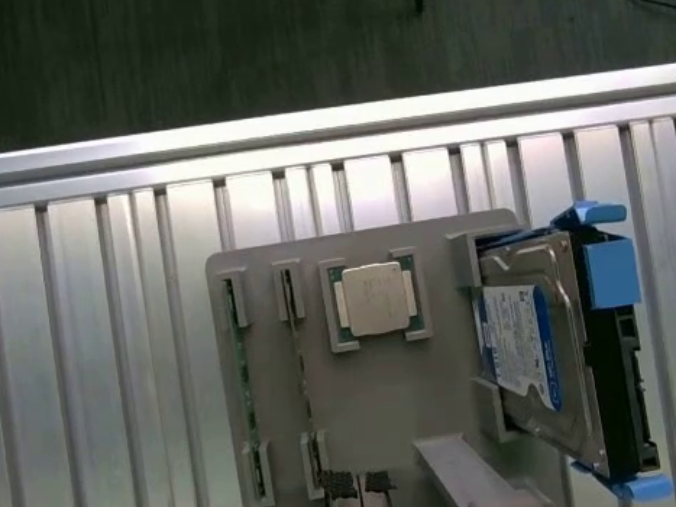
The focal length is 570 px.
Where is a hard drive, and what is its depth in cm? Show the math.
Pixel: (553, 306)
Edges: (548, 229), (575, 460)
Apparent span = sqrt((575 - 548)^2 + (460 - 229)^2) = 233 px
Physical span: about 10.3 cm
Distance = focal length * physical span / apparent span = 570 * 10.3 / 233 = 25.2 cm
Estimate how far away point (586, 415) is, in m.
0.234
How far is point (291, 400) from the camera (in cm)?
36.7
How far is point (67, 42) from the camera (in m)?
1.210
